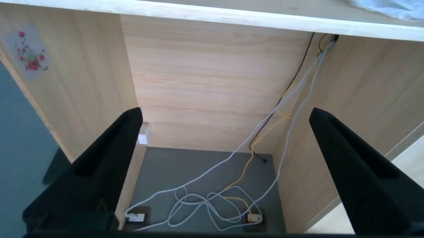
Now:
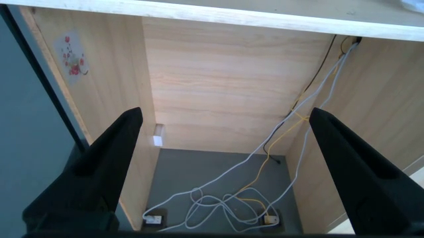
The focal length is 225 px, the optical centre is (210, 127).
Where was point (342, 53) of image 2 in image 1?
[321, 51]
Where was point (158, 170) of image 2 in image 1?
[143, 168]
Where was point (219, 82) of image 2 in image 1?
[201, 81]
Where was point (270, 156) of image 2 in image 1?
[256, 154]
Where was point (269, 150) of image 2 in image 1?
[254, 148]
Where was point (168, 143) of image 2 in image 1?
[153, 142]
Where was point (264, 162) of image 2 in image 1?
[249, 160]
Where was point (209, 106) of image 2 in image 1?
[193, 105]
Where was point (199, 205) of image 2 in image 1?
[183, 203]
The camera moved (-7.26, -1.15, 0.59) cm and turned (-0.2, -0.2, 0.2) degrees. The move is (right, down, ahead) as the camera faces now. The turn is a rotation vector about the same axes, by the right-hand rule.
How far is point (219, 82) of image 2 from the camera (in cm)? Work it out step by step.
Same point in image 1: (201, 81)
Lens distortion: small
Without the rotation = (201, 81) rotated by (0.2, 0.2, -0.2) degrees = (202, 80)
Parallax in x = 202 − 219 = -17 px
Pixels from centre = 202 − 210 = -8 px
Depth = (focal length × move right − pixels from centre × move ahead) ÷ parallax = (225 × (-7.26) − (-8) × 0.59) ÷ (-17) = (-1633.5 − (-4.72)) ÷ (-17) = -1628.78 ÷ (-17) = 95.8 cm
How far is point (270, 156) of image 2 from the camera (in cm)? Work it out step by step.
Same point in image 1: (256, 154)
Lens distortion: small
Without the rotation = (256, 154) rotated by (0.2, 0.2, -0.2) degrees = (257, 153)
Parallax in x = 257 − 270 = -13 px
Pixels from centre = 257 − 210 = 47 px
Depth = (focal length × move right − pixels from centre × move ahead) ÷ parallax = (225 × (-7.26) − 47 × 0.59) ÷ (-13) = (-1633.5 − 27.73) ÷ (-13) = -1661.23 ÷ (-13) = 127.8 cm
